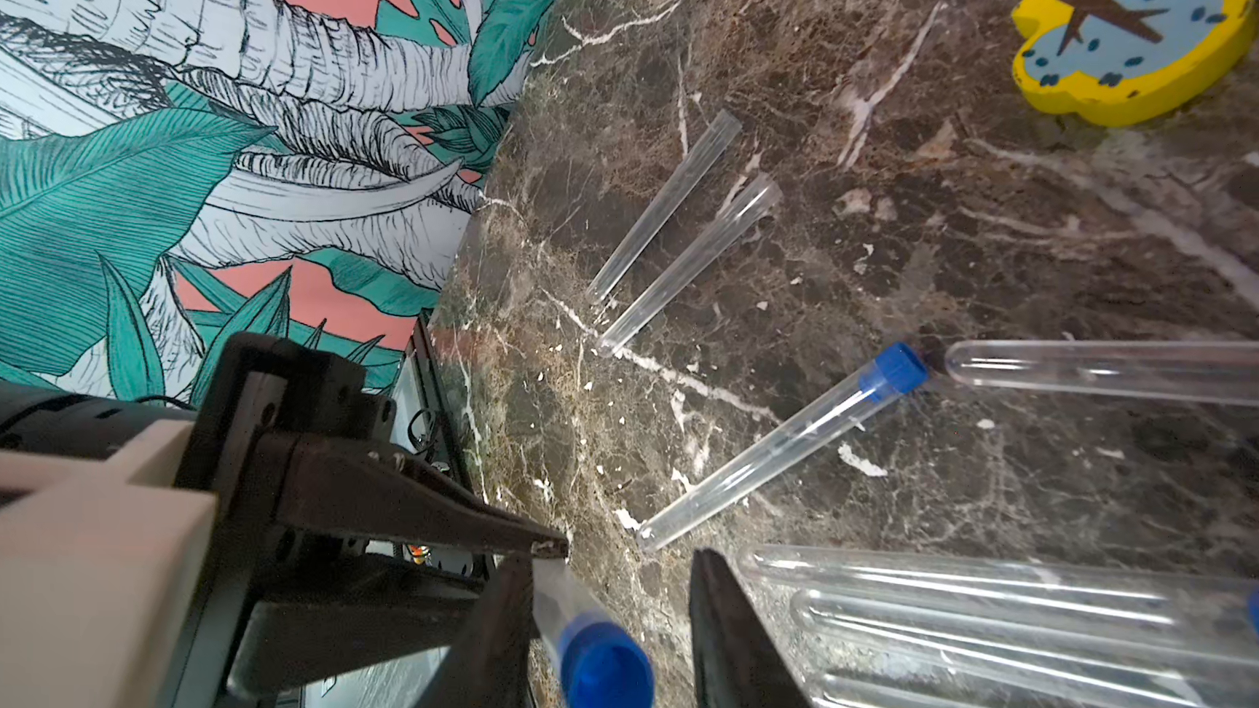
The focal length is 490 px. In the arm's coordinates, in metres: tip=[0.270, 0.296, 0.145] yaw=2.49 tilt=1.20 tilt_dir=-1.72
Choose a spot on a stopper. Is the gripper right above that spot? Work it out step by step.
Stopper: pixel (604, 667)
Where the gripper would land: (606, 574)
Offset right in the image: about 0.003 m
Offset up in the image: about -0.013 m
Image right, in the arm's axes = (cos(yaw), sin(yaw)) = (cos(2.49), sin(2.49)) = (-0.795, 0.606)
Image up, in the arm's axes = (-sin(yaw), cos(yaw)) = (-0.606, -0.795)
Move = offset right * image right + offset up * image up = 0.003 * (-0.795, 0.606) + (-0.013) * (-0.606, -0.795) = (0.005, 0.012) m
New position = tip + move = (0.270, 0.296) + (0.005, 0.012) = (0.275, 0.308) m
Length of the move = sqrt(0.005^2 + 0.012^2) = 0.013 m
Lined up (within 0.02 m)? 0.013 < 0.02, so yes
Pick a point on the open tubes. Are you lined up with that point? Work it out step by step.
Open tubes: pixel (668, 200)
Where the gripper would land: (606, 574)
Offset right in the image: about -0.087 m (measured in the arm's xy plane; from this camera angle, the point appears right of the landing spot)
Offset up in the image: about 0.199 m
Image right, in the arm's axes = (cos(yaw), sin(yaw)) = (cos(2.49), sin(2.49)) = (-0.795, 0.606)
Image up, in the arm's axes = (-sin(yaw), cos(yaw)) = (-0.606, -0.795)
Move = offset right * image right + offset up * image up = -0.087 * (-0.795, 0.606) + 0.199 * (-0.606, -0.795) = (-0.051, -0.211) m
New position = tip + move = (0.270, 0.296) + (-0.051, -0.211) = (0.219, 0.085) m
Length of the move = sqrt((-0.051)^2 + (-0.211)^2) = 0.217 m
Lined up (within 0.02 m)? 0.217 >= 0.02, so no
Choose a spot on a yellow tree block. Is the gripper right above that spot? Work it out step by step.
Yellow tree block: pixel (1137, 28)
Where the gripper would land: (606, 574)
Offset right in the image: about 0.110 m
Offset up in the image: about 0.133 m
Image right, in the arm's axes = (cos(yaw), sin(yaw)) = (cos(2.49), sin(2.49)) = (-0.795, 0.606)
Image up, in the arm's axes = (-sin(yaw), cos(yaw)) = (-0.606, -0.795)
Move = offset right * image right + offset up * image up = 0.110 * (-0.795, 0.606) + 0.133 * (-0.606, -0.795) = (-0.168, -0.039) m
New position = tip + move = (0.270, 0.296) + (-0.168, -0.039) = (0.102, 0.257) m
Length of the move = sqrt((-0.168)^2 + (-0.039)^2) = 0.172 m
Lined up (within 0.02 m)? 0.172 >= 0.02, so no
